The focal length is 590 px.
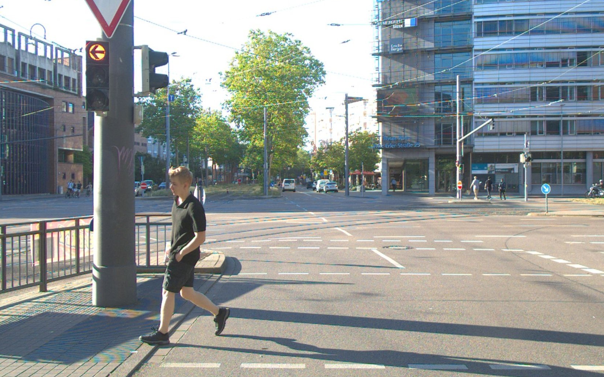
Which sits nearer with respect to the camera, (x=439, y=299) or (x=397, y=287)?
(x=439, y=299)

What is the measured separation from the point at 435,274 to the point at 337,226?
35.7ft

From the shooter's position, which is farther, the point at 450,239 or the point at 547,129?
the point at 547,129

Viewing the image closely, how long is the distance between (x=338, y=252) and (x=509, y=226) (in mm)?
9030

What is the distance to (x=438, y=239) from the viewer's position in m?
16.2

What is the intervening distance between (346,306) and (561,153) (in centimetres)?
5663

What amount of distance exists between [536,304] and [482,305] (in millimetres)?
716

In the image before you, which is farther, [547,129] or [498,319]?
[547,129]

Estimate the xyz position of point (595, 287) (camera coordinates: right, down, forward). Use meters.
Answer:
(4.45, 1.43, 8.79)

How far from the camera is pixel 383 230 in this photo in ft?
61.6

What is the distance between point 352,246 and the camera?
46.6 ft

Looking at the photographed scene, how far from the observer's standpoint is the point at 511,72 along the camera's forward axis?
59.0 metres

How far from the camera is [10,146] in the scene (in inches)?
2762

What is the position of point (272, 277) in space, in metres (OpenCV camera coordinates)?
(-0.49, 1.39, 9.73)

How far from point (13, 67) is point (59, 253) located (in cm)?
7621

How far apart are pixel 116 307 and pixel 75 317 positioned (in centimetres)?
62

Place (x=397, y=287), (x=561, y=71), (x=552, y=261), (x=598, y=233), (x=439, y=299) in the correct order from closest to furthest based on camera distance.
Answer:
(x=439, y=299)
(x=397, y=287)
(x=552, y=261)
(x=598, y=233)
(x=561, y=71)

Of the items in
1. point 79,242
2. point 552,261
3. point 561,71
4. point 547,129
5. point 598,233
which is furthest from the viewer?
point 547,129

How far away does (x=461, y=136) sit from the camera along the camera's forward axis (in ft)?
189

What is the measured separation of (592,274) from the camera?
996 cm

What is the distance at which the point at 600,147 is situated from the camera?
57837 millimetres

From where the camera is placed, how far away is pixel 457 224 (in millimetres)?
20880

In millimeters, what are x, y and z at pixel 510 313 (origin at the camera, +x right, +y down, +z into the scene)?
(2494, 1433, 6999)
